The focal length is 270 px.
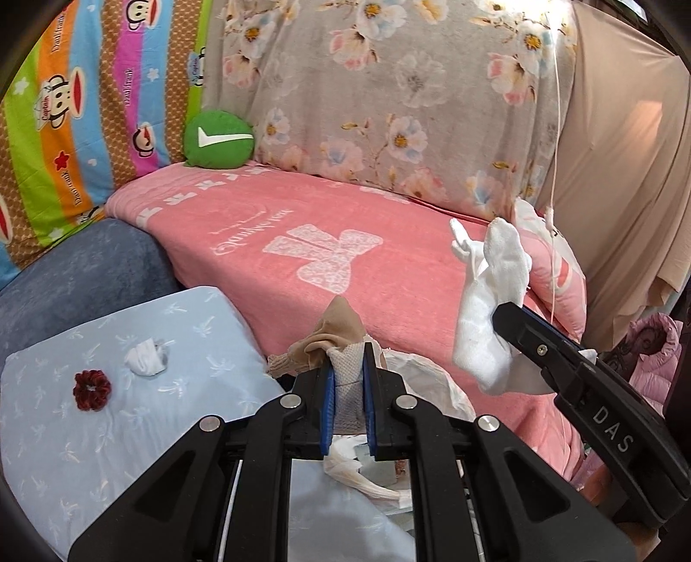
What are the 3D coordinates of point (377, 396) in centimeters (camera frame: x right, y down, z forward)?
(0.8, 3.7, 8.1)

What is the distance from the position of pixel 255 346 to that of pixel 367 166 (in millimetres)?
824

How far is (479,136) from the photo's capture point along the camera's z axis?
73.9cm

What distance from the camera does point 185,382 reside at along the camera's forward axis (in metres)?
0.33

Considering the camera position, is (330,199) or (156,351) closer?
(156,351)

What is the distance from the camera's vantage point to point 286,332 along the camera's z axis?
53.1cm

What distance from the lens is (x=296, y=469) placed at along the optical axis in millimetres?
270

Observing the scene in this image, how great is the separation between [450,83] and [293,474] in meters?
1.07

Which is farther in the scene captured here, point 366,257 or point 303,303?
point 366,257

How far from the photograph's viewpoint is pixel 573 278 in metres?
0.56

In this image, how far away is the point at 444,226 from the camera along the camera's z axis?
0.83 m

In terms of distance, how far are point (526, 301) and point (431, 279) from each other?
0.28 m

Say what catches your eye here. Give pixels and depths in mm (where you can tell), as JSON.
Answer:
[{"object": "striped monkey-print sheet", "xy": [86, 108]}, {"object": "dark red scrunchie", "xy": [91, 391]}, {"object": "beige stocking wad", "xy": [332, 341], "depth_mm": 123}, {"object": "grey floral sheet", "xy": [388, 95], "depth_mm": 766}, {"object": "pink blanket", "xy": [345, 242], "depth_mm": 657}, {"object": "round green cushion", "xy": [218, 139], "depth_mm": 971}]

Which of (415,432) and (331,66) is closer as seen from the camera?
(415,432)

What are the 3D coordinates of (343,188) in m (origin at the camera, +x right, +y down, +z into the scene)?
(-0.029, -0.364, 0.980)

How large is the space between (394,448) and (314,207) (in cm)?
79.7

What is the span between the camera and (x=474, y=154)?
78.3cm

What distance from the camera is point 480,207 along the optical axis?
0.89 meters
